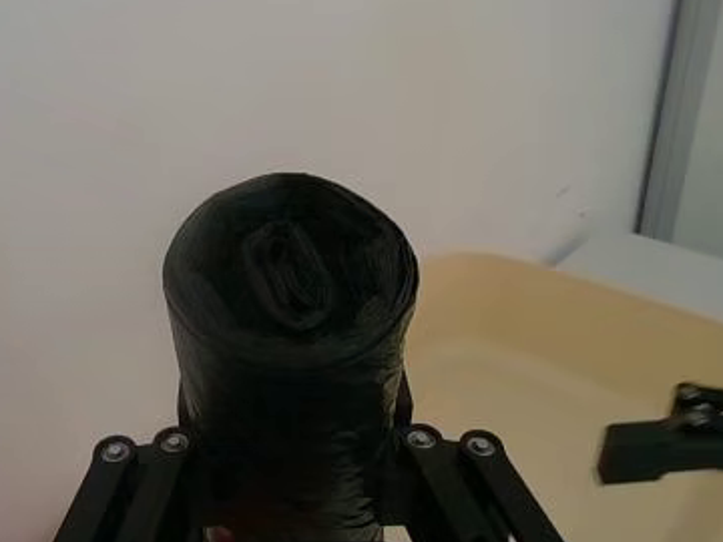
<question>Give me the range from the camera to the spot at pixel (424, 396).</question>
<answer>around 56.7 cm</answer>
<question>Give me the range from the camera to the spot at pixel (246, 312).</question>
<answer>around 13.6 cm</answer>
<question>Give me the range from the camera to the spot at pixel (165, 400).</question>
<answer>around 39.9 cm</answer>
<question>Give me the range from the camera to the spot at pixel (553, 237).</question>
<answer>around 75.1 cm</answer>
